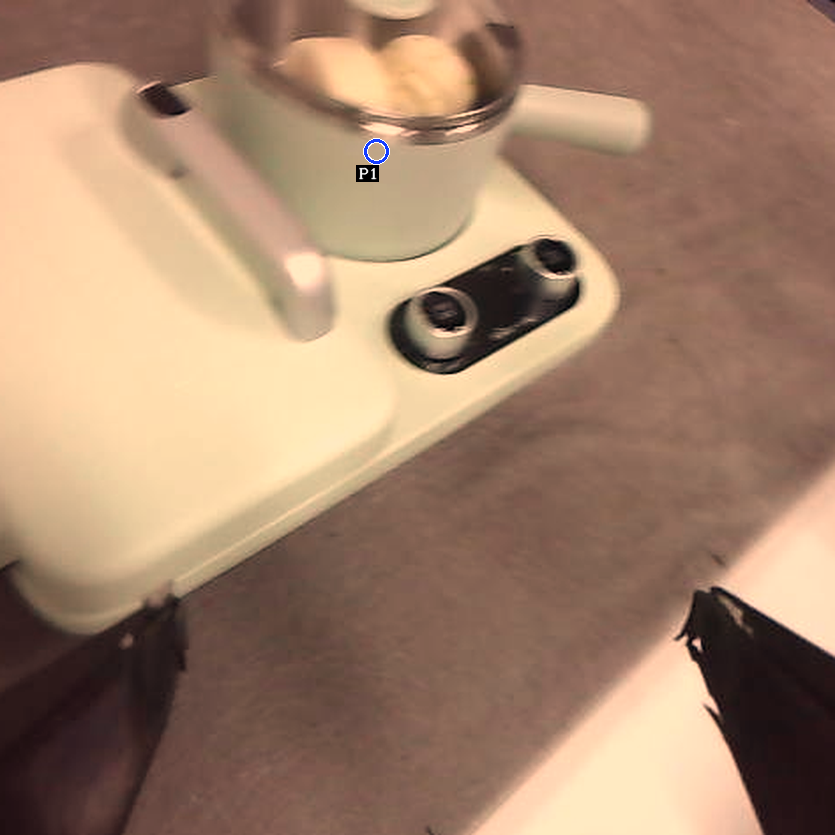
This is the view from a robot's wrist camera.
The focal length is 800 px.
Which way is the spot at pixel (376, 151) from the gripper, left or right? left
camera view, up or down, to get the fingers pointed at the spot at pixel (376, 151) up
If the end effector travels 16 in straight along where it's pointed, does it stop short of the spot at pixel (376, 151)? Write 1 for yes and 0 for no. 0
